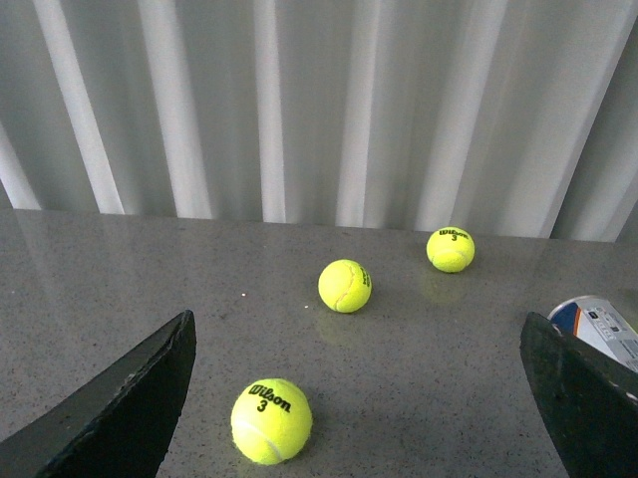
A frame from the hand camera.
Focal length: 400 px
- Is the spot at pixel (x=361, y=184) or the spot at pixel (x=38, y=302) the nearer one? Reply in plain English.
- It's the spot at pixel (x=38, y=302).
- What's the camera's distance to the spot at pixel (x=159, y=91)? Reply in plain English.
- About 599mm from the camera.
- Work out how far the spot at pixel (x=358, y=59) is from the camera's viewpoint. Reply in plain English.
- Estimated at 569mm.
